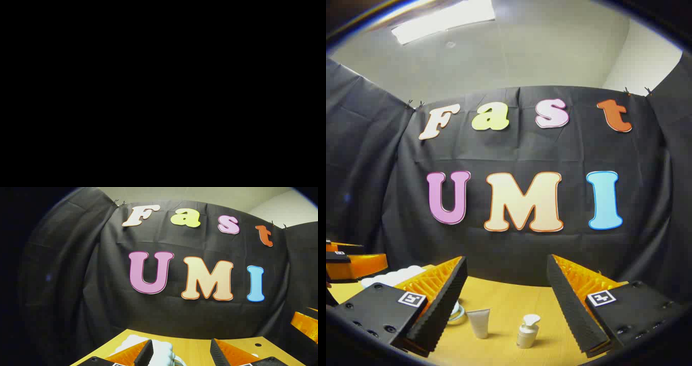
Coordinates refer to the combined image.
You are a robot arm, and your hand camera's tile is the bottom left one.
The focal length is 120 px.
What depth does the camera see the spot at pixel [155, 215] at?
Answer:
0.834 meters
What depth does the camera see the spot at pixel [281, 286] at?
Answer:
0.489 meters
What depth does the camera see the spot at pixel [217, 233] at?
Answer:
0.693 meters
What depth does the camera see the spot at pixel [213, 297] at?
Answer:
0.628 meters
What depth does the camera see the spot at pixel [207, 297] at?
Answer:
0.637 meters
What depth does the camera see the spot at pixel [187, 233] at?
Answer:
0.736 meters
